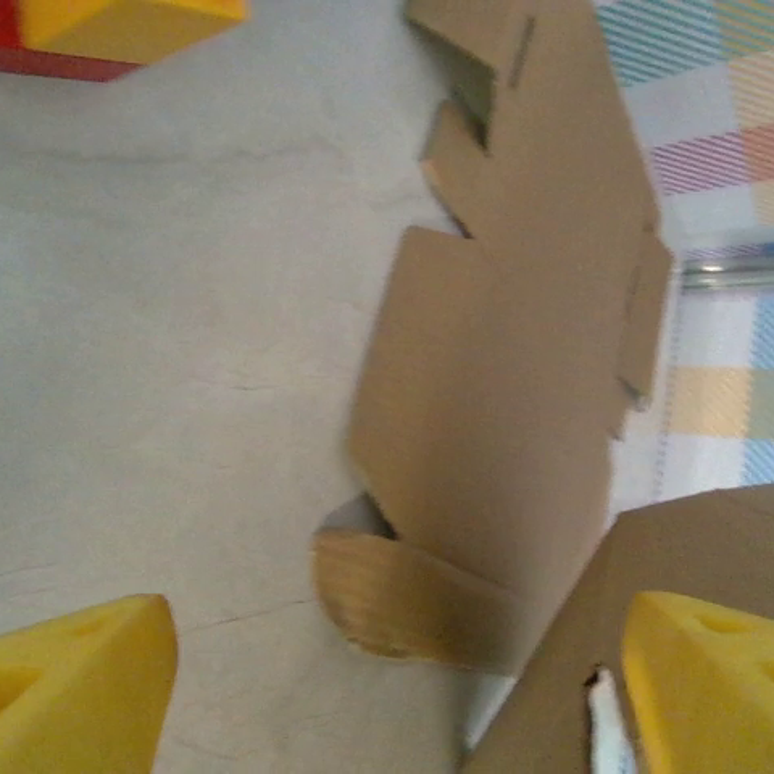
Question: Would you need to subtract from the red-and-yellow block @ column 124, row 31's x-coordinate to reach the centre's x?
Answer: no

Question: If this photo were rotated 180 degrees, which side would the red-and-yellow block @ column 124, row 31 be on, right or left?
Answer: right

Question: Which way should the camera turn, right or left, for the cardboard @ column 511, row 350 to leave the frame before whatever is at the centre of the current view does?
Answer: left

